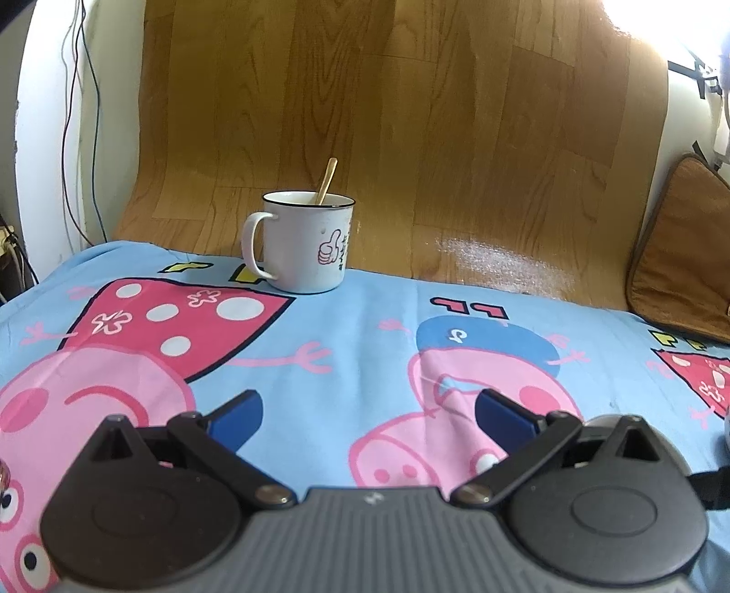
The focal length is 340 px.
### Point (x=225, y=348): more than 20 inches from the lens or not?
no

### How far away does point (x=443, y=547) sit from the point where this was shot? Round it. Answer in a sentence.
Point (x=443, y=547) is at a depth of 2 inches.

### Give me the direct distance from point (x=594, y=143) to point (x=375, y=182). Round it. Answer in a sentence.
A string stretched from point (x=594, y=143) to point (x=375, y=182) would measure 12 inches.

